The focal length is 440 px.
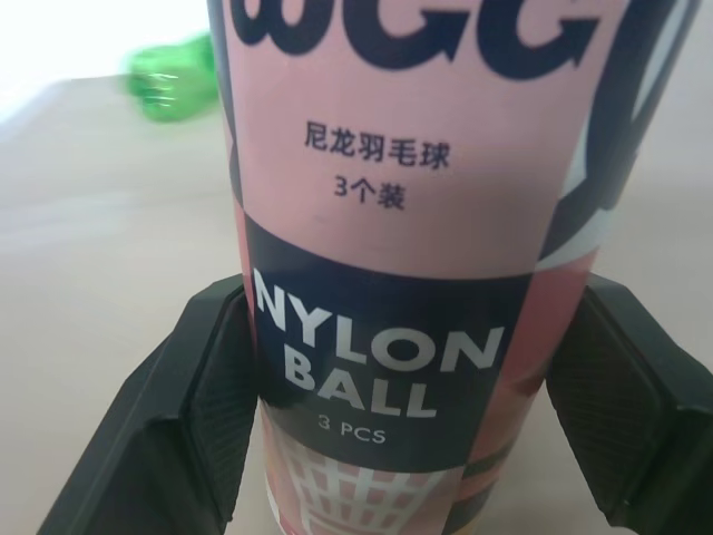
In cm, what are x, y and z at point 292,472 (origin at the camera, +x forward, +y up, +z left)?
(8.0, -3.8, 1.2)

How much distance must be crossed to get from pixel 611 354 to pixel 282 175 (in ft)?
0.18

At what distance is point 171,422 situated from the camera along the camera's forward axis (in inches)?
2.18

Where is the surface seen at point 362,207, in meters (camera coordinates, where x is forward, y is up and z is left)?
(0.054, 0.007, 0.000)

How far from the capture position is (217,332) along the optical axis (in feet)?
0.22

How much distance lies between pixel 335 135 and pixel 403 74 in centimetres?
1.0

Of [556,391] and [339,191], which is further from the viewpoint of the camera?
[556,391]

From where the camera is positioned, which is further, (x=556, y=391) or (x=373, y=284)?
(x=556, y=391)

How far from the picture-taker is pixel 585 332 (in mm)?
70

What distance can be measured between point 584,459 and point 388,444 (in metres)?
0.03

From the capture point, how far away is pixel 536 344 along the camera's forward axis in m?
0.06

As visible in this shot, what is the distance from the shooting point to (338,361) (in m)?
0.06

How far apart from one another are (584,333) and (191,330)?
0.203 feet

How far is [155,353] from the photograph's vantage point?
0.06 meters

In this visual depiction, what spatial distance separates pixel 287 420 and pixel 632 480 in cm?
5.2

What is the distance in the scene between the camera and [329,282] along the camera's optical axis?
5.7 centimetres

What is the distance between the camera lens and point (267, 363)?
7.0cm

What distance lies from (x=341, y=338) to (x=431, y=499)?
0.04 metres

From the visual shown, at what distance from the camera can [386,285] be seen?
0.181 ft

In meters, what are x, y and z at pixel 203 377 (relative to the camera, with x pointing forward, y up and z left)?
(0.060, -0.015, 0.021)
